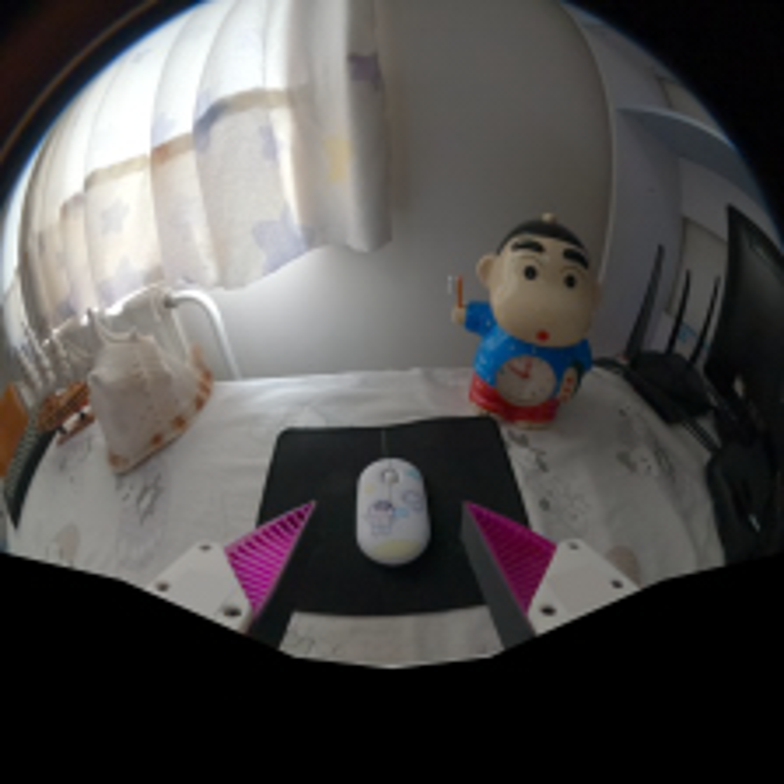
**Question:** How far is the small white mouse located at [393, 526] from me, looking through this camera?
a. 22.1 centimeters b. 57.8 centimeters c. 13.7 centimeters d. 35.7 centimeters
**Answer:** a

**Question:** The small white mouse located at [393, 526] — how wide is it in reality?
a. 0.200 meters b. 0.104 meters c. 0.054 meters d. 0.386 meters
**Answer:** c

